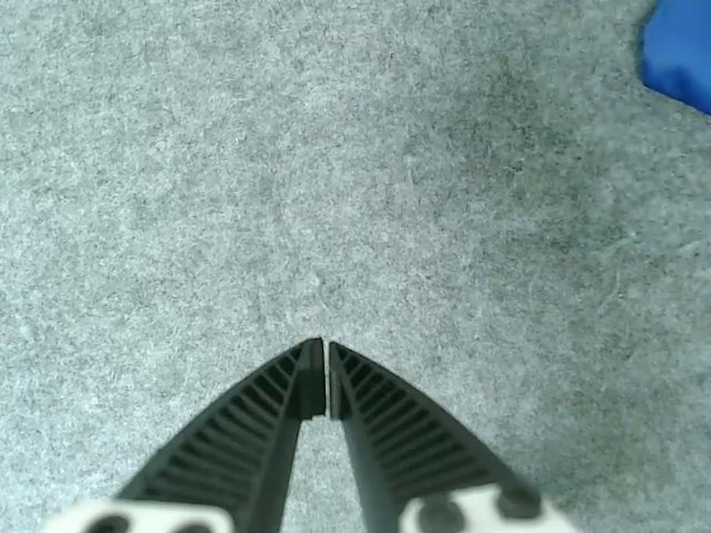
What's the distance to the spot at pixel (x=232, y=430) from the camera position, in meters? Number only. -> 0.095
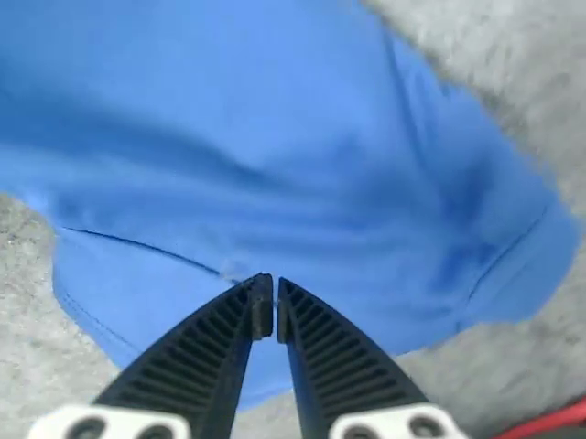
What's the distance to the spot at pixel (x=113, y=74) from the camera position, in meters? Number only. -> 0.151
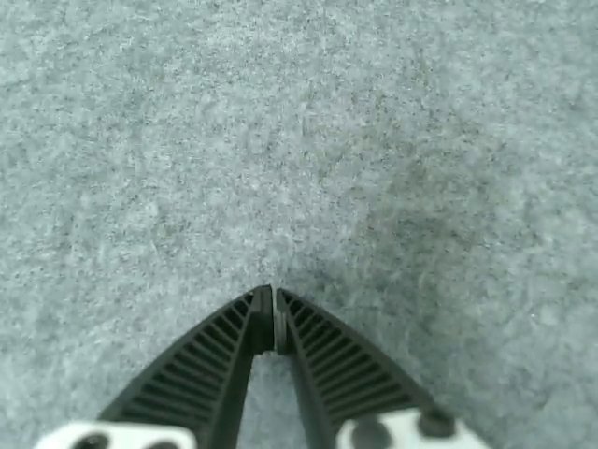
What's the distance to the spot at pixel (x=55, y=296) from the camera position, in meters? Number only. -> 0.160
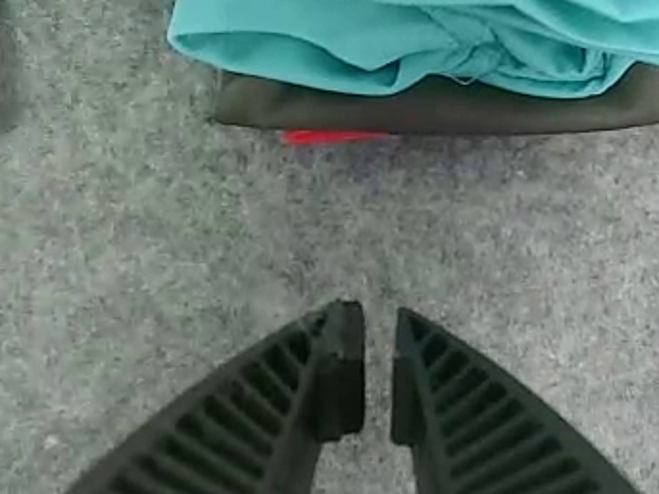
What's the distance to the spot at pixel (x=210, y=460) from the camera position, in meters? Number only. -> 0.101
